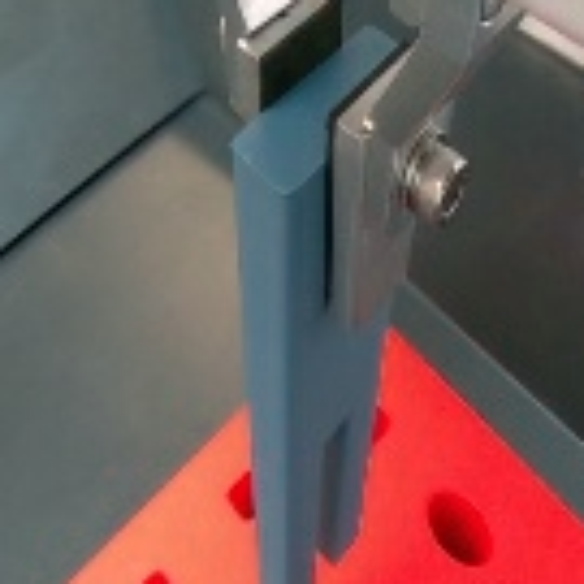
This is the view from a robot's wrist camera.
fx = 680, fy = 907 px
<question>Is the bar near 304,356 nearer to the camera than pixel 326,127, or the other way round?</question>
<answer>Pretty sure it's pixel 326,127.</answer>
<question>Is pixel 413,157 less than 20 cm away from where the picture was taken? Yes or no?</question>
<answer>Yes.</answer>
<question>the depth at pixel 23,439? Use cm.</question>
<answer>I'd say 43.1 cm.</answer>
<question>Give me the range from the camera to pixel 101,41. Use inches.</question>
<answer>The depth is 21.4 in.</answer>
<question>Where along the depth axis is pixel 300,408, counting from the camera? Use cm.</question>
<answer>I'd estimate 16.2 cm.</answer>
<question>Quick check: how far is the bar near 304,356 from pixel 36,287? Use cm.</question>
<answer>Roughly 39.1 cm in a straight line.</answer>
